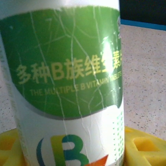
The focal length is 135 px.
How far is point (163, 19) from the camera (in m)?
0.47
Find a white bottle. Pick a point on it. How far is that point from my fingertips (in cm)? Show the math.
Where the fingertips would meet: pixel (75, 132), depth ≈ 9.3 cm
White bottle: pixel (66, 83), depth ≈ 4.4 cm
Forward = object depth - fingertip depth = 4.4 - 9.3 = -4.9 cm
Right of the fingertips ≈ -0.3 cm
Down from the fingertips ≈ -3.4 cm
Distance = sqrt(forward^2 + right^2 + down^2) = sqrt((-4.9)^2 + (-0.3)^2 + (-3.4)^2) = 6.0 cm
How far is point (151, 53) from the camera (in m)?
0.36
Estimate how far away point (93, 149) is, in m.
0.05
